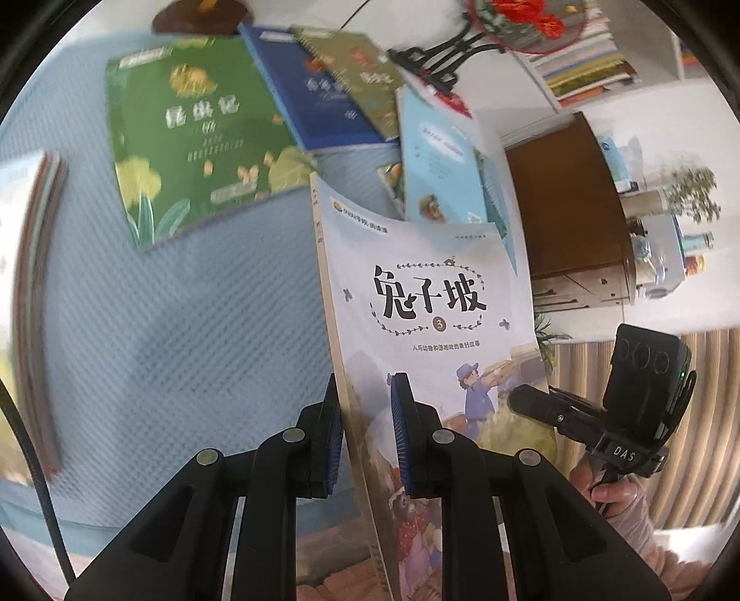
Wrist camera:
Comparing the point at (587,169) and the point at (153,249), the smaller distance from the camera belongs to the point at (153,249).
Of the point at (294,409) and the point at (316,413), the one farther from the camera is the point at (294,409).
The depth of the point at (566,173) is 478 mm.
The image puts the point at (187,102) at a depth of 156 mm.
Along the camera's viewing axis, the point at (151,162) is 144 mm out.
